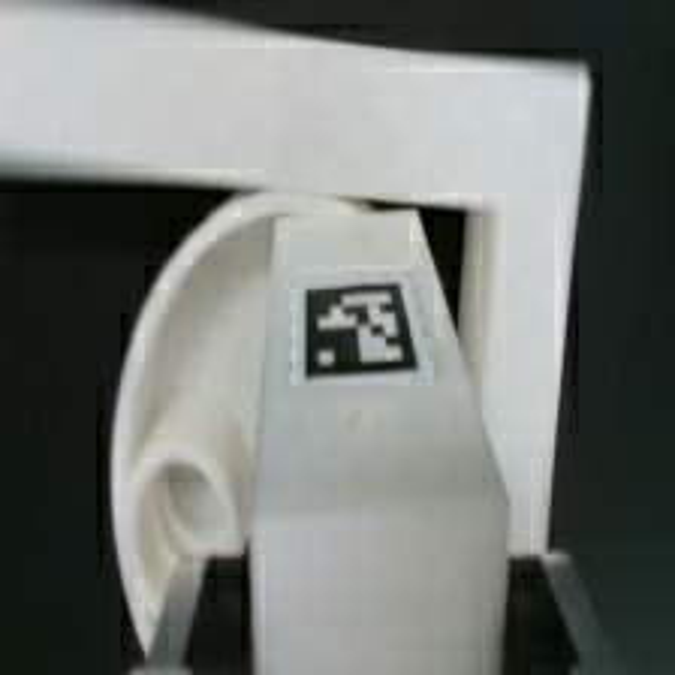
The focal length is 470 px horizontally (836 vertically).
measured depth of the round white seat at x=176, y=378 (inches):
5.6
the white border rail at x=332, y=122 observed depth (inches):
4.5
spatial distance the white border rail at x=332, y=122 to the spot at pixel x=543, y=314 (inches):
2.4
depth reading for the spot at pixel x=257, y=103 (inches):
4.5
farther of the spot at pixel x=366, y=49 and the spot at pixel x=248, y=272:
spot at pixel x=248, y=272
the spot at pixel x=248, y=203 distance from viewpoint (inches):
4.8
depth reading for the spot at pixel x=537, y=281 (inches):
4.8
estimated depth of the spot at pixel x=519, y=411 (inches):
5.0
